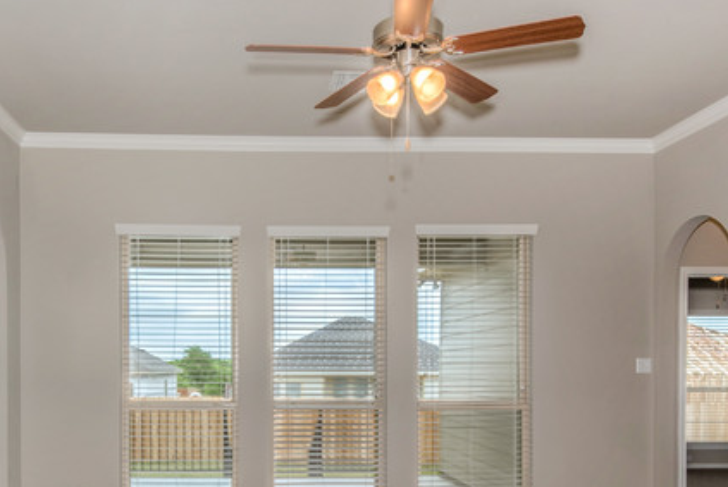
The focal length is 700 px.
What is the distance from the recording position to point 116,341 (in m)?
4.96

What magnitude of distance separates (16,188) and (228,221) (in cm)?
153

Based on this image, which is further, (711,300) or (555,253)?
(711,300)

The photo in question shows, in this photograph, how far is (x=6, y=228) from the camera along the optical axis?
15.3ft

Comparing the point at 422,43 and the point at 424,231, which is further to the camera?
the point at 424,231

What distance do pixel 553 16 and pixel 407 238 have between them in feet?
6.77

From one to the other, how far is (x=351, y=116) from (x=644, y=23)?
6.01 ft

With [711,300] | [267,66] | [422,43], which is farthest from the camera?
[711,300]

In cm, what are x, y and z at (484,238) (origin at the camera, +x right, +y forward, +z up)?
(88, 547, -1)

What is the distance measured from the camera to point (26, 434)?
475cm

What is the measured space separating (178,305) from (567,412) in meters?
3.03

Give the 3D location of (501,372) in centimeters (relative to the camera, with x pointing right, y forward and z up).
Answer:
(102, 534, -101)

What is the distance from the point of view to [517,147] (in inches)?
217

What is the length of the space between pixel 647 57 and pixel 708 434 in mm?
6839

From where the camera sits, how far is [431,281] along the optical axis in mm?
5355

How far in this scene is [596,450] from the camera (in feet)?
17.3

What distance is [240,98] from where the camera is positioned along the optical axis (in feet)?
14.7

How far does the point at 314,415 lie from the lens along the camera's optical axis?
5107mm

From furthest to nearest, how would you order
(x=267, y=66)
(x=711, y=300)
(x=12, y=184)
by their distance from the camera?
(x=711, y=300) → (x=12, y=184) → (x=267, y=66)

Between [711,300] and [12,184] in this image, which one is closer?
[12,184]

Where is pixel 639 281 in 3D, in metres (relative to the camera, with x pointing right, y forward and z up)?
(2.04, 5.50, -0.34)

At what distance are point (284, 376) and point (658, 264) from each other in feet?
9.51

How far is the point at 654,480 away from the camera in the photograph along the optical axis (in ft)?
17.3
